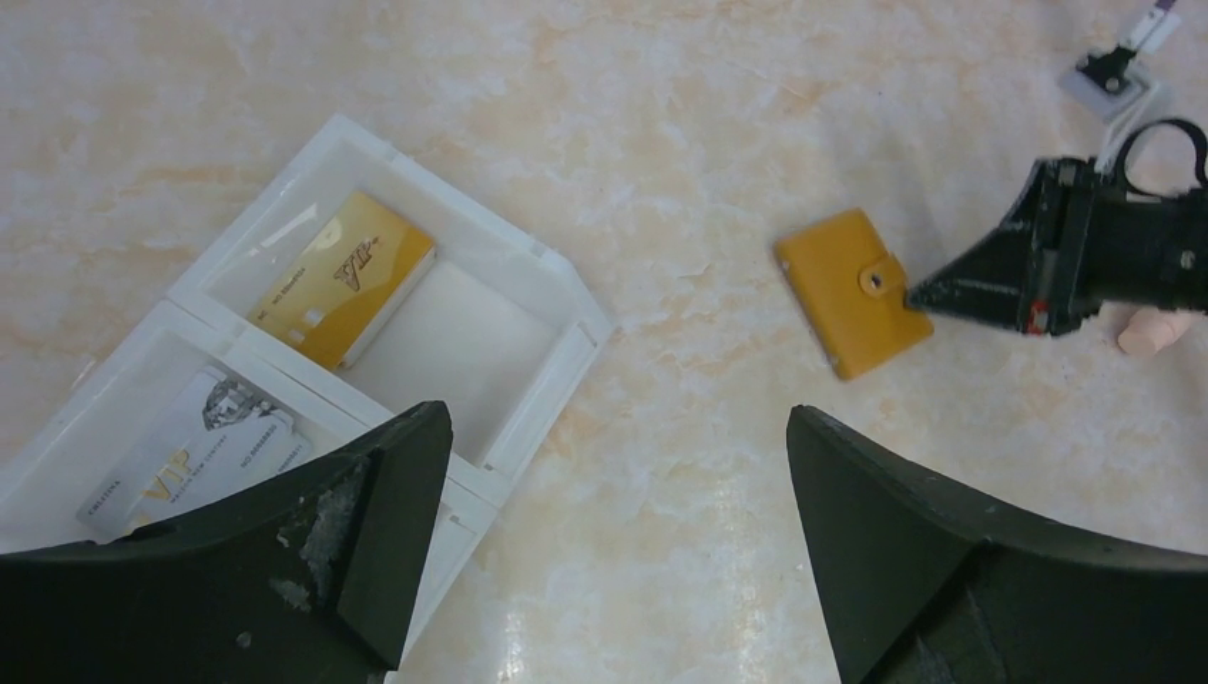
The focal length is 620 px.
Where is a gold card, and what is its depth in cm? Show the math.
Location: (338, 292)
Edges: (305, 250), (386, 317)
Apparent span = √((386 − 305)² + (317 − 250)²) = 105 px
Real span ≈ 5.8 cm
Distance = focal length × real span ÷ apparent span = 620 × 5.8 ÷ 105 = 34.2 cm
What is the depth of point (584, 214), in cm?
41.0
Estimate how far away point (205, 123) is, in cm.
37.5
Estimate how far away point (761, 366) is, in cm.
40.9
